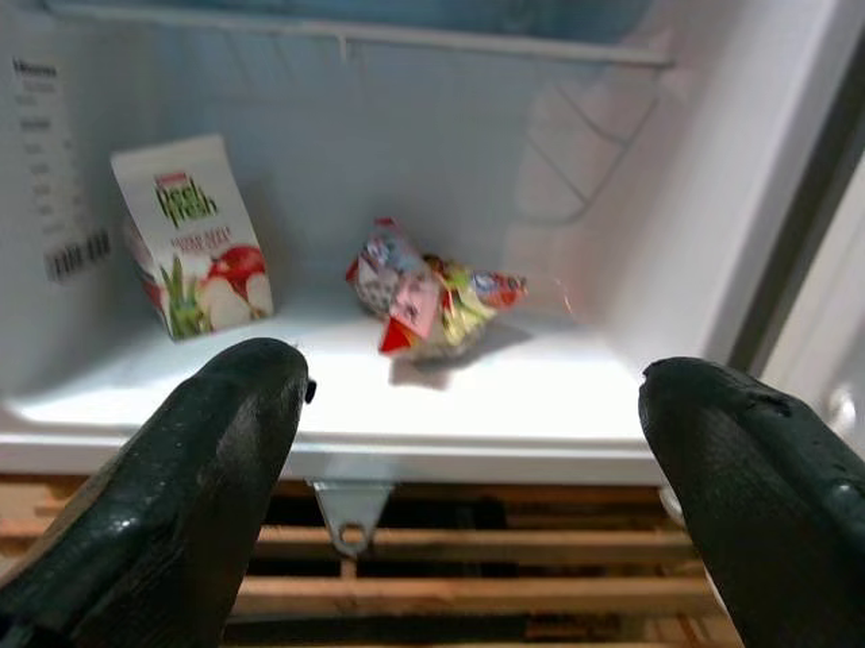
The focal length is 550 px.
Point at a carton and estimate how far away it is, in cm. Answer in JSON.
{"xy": [198, 238], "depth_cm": 33.6}
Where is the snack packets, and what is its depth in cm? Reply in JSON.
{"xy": [433, 303], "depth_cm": 32.5}
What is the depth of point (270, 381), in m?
0.084
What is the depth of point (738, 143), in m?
0.254
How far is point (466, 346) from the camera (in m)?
0.344
